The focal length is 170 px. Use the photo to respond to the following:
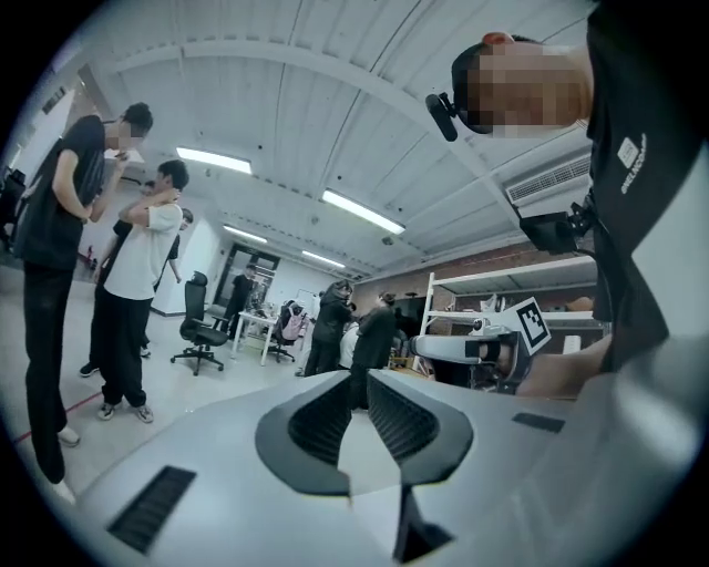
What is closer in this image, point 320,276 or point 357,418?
point 357,418

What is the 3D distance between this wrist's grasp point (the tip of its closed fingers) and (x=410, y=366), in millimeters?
2227

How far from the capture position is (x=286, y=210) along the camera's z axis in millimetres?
3097

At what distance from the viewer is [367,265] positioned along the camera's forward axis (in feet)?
15.878

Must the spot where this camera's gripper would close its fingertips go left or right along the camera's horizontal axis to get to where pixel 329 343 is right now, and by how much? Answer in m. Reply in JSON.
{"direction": "left", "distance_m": 0.340}

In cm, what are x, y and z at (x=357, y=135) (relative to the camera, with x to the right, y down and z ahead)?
(0.5, -158.4, 140.3)

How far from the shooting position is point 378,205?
7.947ft

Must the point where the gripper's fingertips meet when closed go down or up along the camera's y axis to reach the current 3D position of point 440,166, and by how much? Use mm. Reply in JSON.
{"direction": "up", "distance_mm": 1384}

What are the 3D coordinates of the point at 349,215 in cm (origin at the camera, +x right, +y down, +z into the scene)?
(-13.1, -127.1, 285.5)

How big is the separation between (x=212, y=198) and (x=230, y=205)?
50.8 centimetres

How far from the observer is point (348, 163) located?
70.39 inches

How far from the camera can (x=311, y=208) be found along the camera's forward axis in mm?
2877

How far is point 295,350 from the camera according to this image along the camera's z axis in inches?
141.84

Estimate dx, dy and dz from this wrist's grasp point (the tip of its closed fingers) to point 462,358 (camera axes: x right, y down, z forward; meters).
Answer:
(0.105, 0.024, 0.043)

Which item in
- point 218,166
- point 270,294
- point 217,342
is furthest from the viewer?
point 270,294

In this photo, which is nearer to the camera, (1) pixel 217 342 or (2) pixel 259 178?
(1) pixel 217 342

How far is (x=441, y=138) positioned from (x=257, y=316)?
325.6 centimetres

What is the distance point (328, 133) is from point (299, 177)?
3.025 feet

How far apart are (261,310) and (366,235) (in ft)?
7.990

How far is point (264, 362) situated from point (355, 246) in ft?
10.172

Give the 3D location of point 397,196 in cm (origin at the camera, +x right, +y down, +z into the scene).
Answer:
(56.8, -126.7, 215.8)

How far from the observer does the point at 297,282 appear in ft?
15.560

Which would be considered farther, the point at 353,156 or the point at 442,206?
the point at 442,206

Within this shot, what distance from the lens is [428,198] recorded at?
2.027 m

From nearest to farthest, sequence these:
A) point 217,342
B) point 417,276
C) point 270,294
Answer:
point 217,342 → point 417,276 → point 270,294

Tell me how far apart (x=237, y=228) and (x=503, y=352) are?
15.478 ft

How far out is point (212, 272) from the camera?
13.256 feet
